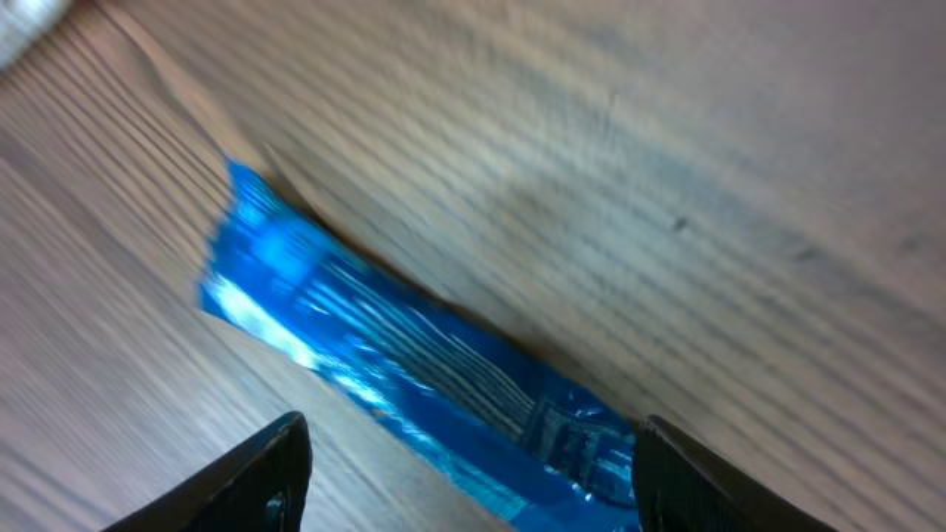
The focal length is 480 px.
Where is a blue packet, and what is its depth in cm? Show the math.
Position in the image: (518, 433)
Opposite edges: (381, 423), (454, 312)
Size in pixels = √((454 − 381)² + (423 − 312)²) = 133 px
Actual size ≈ 5.3 cm
Distance from the camera = focal length × actual size / size in pixels = 480 × 5.3 / 133 = 19.1 cm
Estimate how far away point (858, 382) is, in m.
0.17
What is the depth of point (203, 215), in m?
0.20
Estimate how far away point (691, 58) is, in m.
0.17
